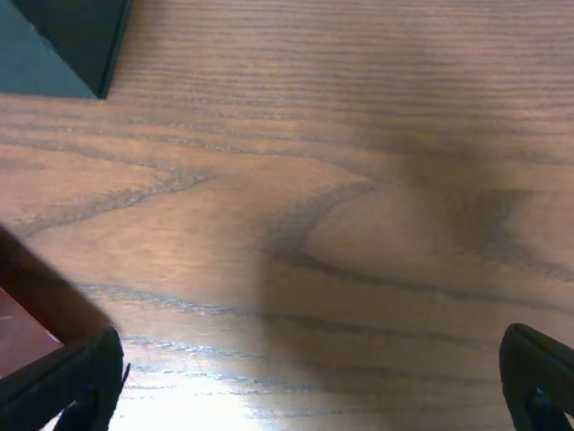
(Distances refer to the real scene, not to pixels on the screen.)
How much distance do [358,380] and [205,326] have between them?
2.84 inches

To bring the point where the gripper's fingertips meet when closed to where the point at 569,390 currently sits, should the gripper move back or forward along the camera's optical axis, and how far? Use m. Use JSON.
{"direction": "back", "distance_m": 0.028}

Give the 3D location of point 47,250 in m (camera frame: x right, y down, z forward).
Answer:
(-0.115, 0.017, 0.190)

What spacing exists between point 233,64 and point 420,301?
0.158 metres

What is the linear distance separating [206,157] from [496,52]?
171mm

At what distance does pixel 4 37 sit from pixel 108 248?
0.099 metres

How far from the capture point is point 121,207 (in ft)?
0.639

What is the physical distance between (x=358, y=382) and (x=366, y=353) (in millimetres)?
13

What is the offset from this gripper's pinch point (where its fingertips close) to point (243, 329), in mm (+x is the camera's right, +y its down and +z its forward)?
(-24, 17, 81)

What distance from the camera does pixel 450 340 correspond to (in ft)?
0.559

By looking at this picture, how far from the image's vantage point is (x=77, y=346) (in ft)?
0.272

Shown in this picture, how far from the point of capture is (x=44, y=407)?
0.236ft

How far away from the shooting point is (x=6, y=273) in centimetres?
18.8

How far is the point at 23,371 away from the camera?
0.073 metres

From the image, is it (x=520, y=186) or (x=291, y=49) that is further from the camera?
(x=291, y=49)

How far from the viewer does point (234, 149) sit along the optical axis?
201 mm

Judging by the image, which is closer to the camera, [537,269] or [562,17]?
[537,269]

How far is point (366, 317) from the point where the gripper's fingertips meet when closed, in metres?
0.087

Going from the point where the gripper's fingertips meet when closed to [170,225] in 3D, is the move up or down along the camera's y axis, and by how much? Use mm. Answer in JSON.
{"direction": "up", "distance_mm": 30}

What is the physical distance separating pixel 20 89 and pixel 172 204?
105mm

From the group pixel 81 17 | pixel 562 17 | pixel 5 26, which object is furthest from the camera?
pixel 562 17

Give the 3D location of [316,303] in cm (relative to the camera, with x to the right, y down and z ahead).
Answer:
(1.4, 4.0, 17.8)

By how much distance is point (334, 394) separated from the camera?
0.548 feet

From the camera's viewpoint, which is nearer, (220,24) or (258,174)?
(258,174)

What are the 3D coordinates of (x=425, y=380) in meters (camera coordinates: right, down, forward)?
(0.061, 0.072, 0.167)

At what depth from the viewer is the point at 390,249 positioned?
7.20 inches

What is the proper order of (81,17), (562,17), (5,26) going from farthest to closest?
(562,17) > (81,17) > (5,26)
